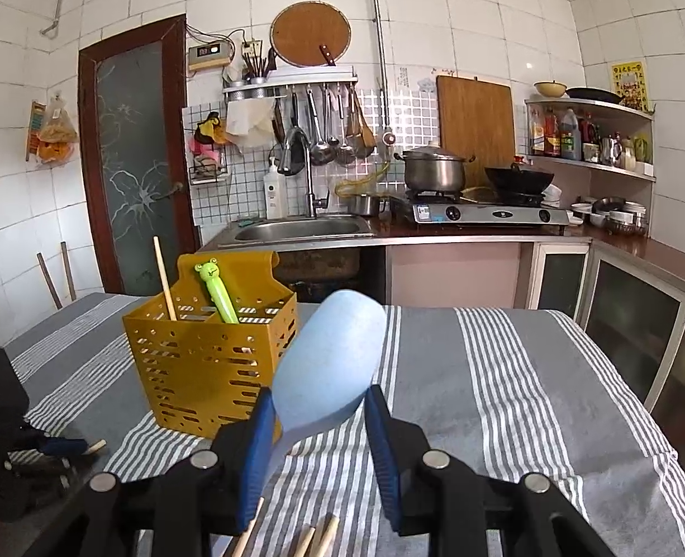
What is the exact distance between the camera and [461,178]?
1230mm

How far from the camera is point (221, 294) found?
0.308 meters

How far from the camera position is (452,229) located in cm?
114.1

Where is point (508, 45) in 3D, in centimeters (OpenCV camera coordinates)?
(93.0, -129.4, 140.5)

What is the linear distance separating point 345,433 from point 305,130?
1375 millimetres

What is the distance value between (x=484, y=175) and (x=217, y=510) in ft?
5.778

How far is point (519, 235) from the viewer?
3.681 ft

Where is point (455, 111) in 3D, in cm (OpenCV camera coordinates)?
(56.0, -82.6, 148.9)

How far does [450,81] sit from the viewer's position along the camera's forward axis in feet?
4.736

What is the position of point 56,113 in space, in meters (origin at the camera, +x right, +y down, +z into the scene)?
(-1.424, -0.897, 1.146)

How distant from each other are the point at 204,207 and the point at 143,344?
4.661 ft

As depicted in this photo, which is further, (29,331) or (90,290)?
(90,290)

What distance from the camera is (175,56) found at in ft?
4.191

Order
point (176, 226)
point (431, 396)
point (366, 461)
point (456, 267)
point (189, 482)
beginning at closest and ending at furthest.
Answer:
point (189, 482), point (366, 461), point (431, 396), point (456, 267), point (176, 226)

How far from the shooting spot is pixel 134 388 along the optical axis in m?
0.360

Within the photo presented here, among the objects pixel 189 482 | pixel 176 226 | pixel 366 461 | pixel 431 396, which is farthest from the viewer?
pixel 176 226

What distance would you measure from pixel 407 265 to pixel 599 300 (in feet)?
2.892

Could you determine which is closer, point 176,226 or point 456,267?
point 456,267

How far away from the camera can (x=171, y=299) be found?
32.6 cm

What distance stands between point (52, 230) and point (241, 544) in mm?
1995

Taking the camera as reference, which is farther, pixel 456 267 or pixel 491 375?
pixel 456 267

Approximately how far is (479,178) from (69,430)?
5.695ft

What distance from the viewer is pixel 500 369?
38.0cm
